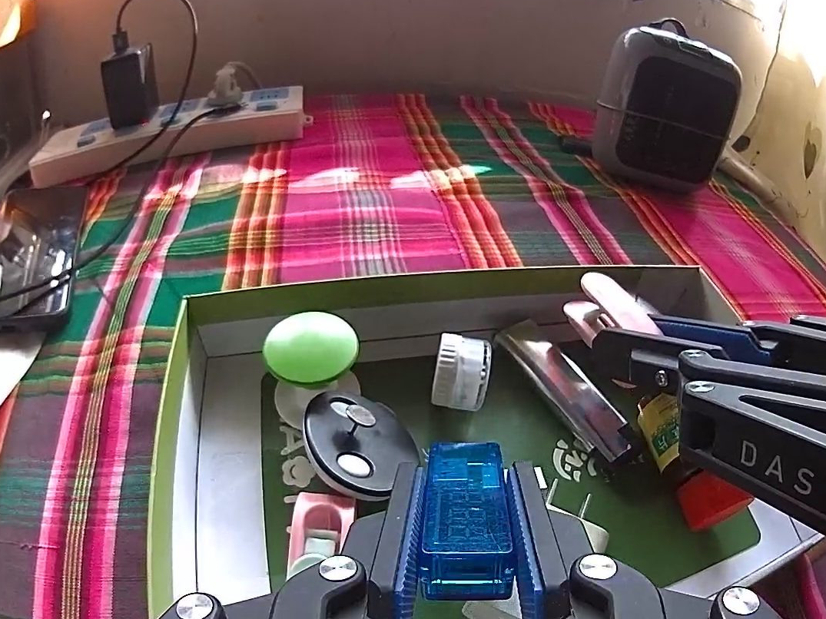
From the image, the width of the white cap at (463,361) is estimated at 1.9 cm.
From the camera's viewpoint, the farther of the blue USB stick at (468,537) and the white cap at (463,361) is the white cap.
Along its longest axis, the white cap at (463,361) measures 2.6 cm.
